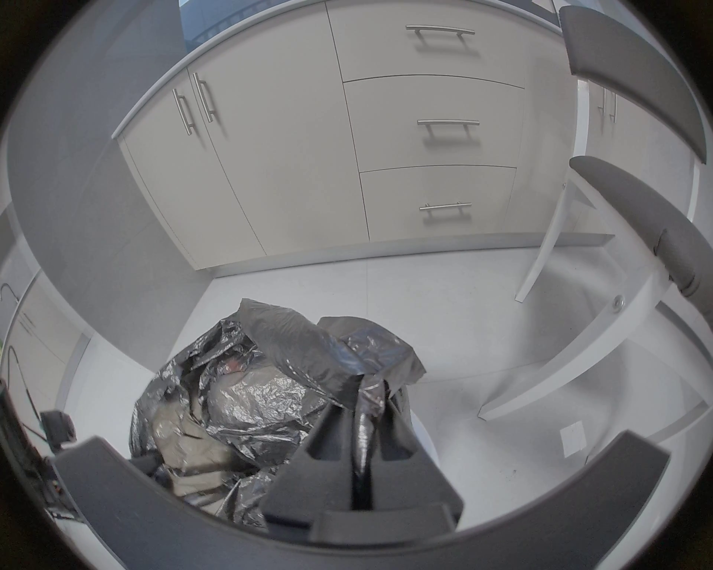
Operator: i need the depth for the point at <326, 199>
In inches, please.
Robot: Approximately 20.0 inches.
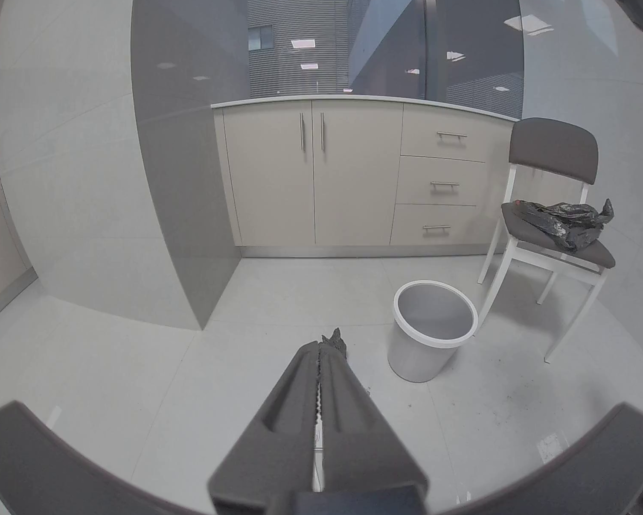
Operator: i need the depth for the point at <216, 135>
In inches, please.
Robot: Approximately 31.0 inches.
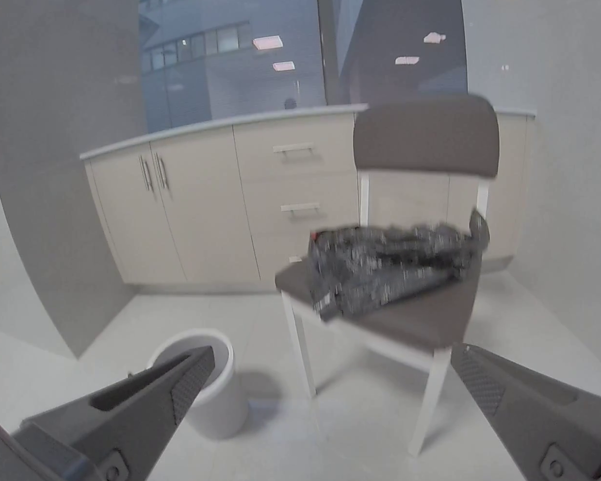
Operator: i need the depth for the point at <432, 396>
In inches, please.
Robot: Approximately 14.3 inches.
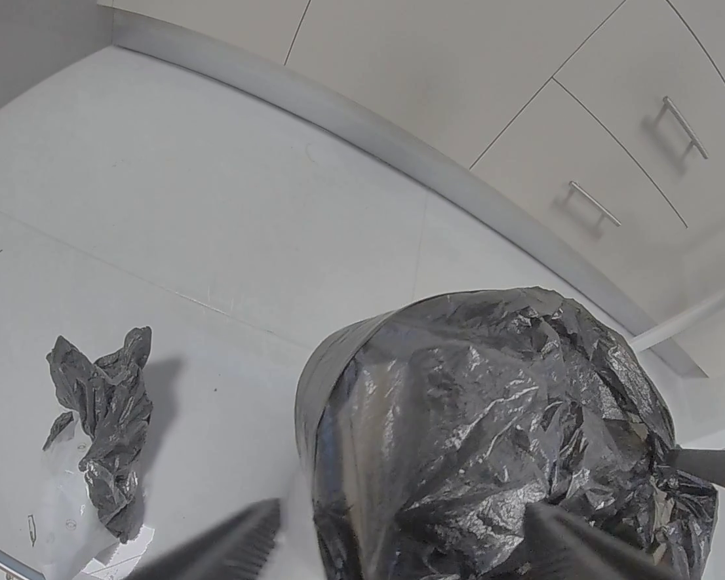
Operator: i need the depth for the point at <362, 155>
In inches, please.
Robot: Approximately 26.9 inches.
